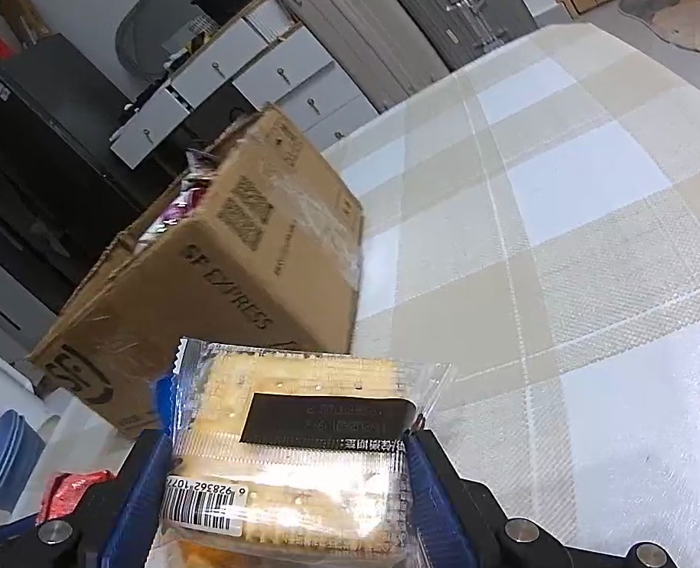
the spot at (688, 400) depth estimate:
12.1 cm
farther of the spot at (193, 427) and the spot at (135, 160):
the spot at (135, 160)
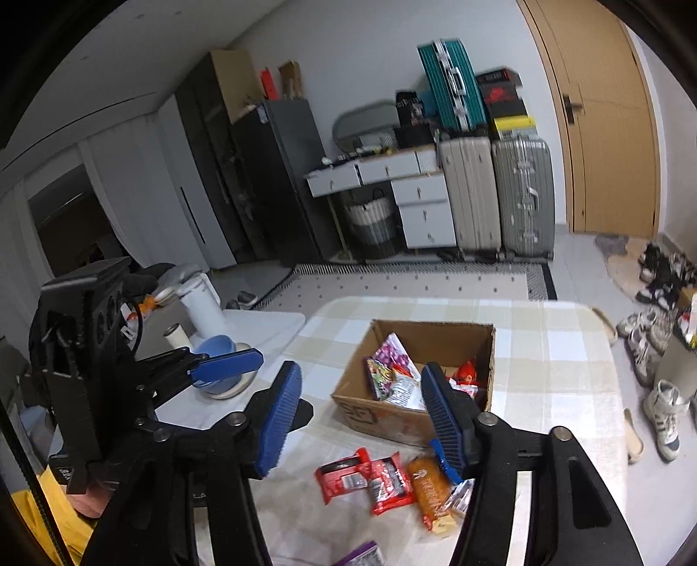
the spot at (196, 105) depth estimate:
188.2 cm
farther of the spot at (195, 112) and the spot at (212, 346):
the spot at (195, 112)
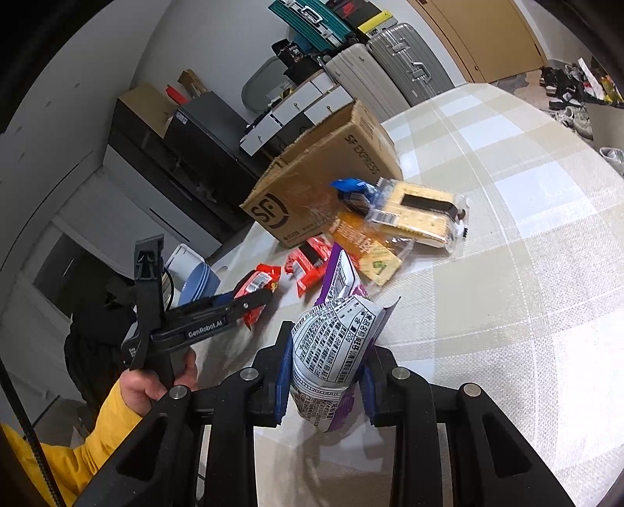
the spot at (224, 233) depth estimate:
306.2 cm
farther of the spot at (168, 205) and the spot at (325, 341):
the spot at (168, 205)
